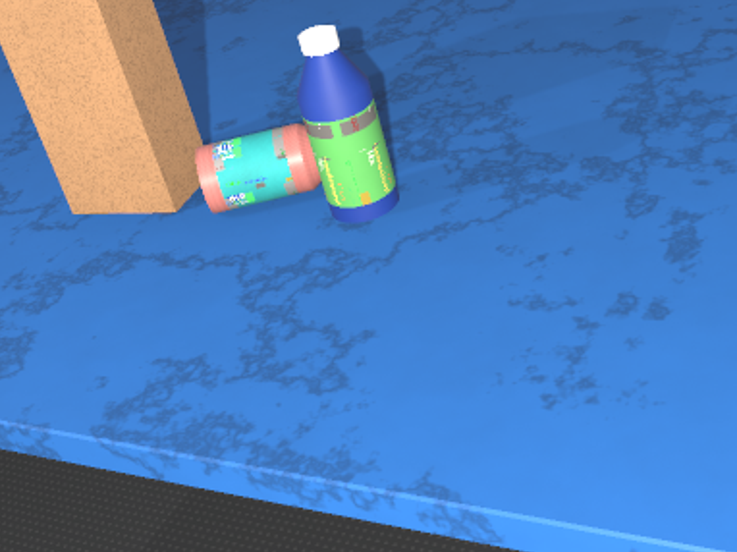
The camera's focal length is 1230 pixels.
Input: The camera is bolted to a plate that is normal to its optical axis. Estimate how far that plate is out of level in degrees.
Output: 59°
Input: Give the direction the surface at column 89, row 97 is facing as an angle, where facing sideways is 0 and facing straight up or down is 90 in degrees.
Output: 0°
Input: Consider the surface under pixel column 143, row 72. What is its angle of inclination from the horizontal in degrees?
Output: 90°
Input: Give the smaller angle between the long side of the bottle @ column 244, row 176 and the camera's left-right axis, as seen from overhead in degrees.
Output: 3°
